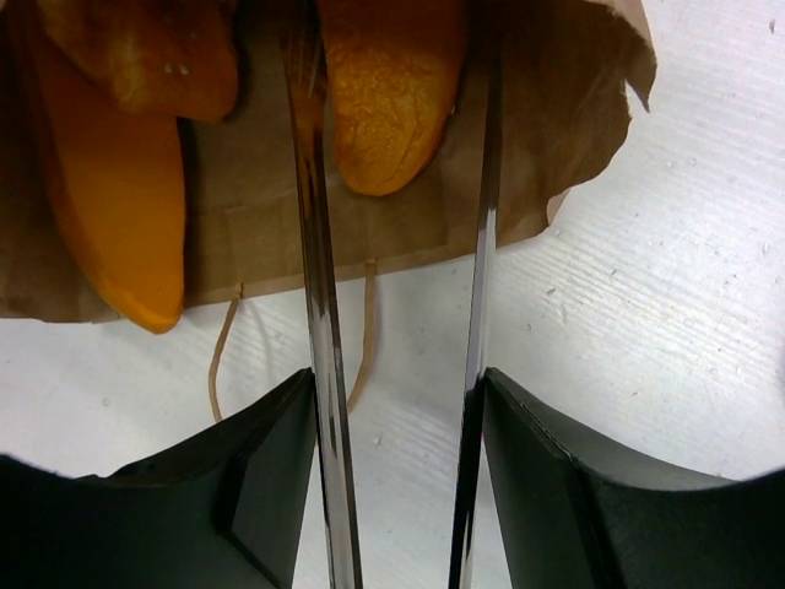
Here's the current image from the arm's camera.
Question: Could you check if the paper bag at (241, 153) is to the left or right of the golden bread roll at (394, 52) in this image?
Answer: left

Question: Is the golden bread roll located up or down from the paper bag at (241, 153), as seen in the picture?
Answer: up

